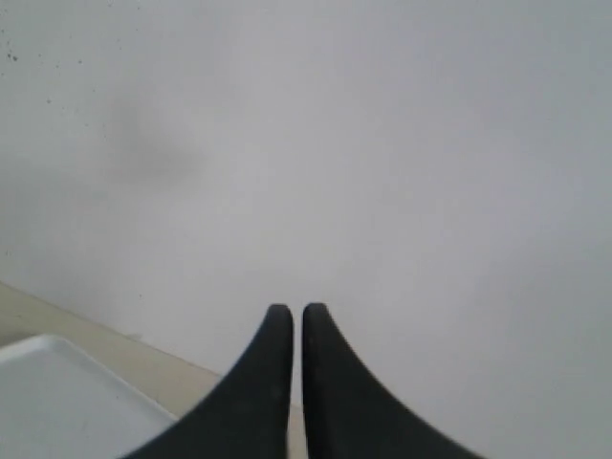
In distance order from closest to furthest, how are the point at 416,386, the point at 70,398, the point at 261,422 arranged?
1. the point at 261,422
2. the point at 70,398
3. the point at 416,386

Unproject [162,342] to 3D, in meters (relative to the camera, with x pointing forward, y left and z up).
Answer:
(0.704, 0.211, -0.198)

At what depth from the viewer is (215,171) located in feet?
2.096

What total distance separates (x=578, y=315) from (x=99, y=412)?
57.7 centimetres

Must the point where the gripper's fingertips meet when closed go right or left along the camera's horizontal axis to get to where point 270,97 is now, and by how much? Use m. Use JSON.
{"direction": "left", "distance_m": 0.043}

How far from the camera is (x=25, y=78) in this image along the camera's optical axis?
0.656m

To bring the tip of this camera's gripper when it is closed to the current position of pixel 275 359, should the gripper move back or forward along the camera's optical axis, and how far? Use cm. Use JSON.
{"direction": "back", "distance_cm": 3.3}

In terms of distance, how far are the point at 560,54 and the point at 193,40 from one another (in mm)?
433

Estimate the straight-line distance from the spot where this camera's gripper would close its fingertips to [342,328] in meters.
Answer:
0.541

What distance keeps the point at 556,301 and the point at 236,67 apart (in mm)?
493

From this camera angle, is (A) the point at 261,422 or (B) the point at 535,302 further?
(B) the point at 535,302

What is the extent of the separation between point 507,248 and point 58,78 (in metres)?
0.629

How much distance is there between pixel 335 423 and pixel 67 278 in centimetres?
73.9

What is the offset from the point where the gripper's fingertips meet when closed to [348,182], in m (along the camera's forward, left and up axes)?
(0.486, -0.058, 0.067)

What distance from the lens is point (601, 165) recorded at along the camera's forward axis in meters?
0.537

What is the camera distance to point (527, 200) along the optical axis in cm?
56.2

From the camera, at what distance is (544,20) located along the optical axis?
516 millimetres

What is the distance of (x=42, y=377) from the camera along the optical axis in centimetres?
56.5

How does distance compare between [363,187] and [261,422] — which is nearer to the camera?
[261,422]

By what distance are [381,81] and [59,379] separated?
0.527m

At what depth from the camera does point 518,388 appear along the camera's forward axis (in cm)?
61.3

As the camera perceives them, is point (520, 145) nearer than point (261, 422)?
No

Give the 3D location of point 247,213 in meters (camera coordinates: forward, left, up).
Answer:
(0.643, 0.078, -0.005)

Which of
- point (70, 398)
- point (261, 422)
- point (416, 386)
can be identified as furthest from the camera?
point (416, 386)

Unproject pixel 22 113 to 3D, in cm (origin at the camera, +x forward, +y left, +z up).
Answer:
(66.8, 39.5, 13.5)

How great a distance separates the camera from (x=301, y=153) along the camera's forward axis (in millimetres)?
611

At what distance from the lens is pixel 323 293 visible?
64.1 cm
